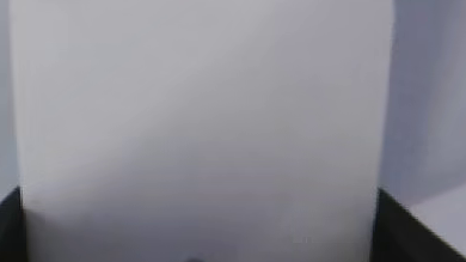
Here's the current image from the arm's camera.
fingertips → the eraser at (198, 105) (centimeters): 3
